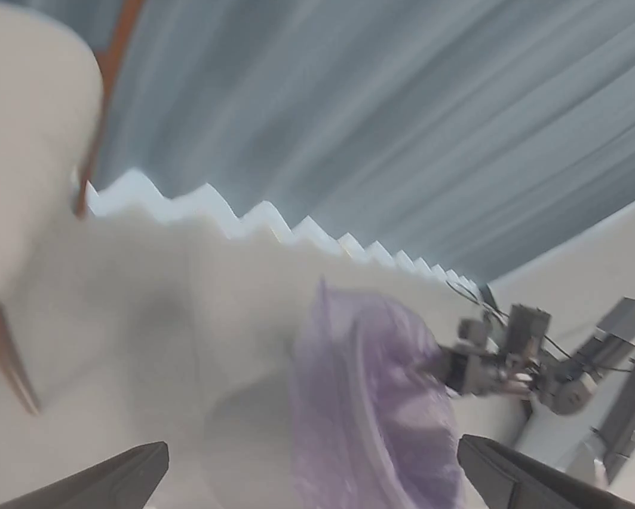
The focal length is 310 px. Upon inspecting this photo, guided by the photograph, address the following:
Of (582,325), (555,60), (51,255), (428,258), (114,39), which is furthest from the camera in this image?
(582,325)

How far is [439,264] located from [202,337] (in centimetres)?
140.1

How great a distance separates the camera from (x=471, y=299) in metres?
2.012

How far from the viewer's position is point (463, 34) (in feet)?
1.931

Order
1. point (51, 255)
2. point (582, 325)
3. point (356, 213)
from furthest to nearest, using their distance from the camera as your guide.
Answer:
point (582, 325) → point (356, 213) → point (51, 255)

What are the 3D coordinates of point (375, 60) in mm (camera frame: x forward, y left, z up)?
(579, -118, 397)

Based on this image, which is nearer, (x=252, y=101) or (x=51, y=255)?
(x=51, y=255)

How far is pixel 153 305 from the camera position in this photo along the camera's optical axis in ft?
1.968

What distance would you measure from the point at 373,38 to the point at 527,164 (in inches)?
31.09

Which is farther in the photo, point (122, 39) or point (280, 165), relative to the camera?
point (280, 165)

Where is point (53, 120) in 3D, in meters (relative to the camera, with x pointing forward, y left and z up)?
(0.190, 0.206, 0.113)

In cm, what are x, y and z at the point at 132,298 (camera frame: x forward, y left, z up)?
(57.8, 38.4, -8.4)

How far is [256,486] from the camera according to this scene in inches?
20.89

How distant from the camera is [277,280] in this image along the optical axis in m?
0.895

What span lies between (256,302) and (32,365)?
535 millimetres

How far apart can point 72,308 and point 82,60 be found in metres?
0.444

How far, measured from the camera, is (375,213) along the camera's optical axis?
112.8cm

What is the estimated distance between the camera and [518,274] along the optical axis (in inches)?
82.79

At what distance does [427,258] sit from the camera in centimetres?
156.9

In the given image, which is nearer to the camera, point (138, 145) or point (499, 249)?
point (138, 145)

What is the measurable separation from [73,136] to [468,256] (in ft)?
5.754

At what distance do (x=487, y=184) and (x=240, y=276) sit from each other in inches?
36.66

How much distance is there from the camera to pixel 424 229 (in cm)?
129.8
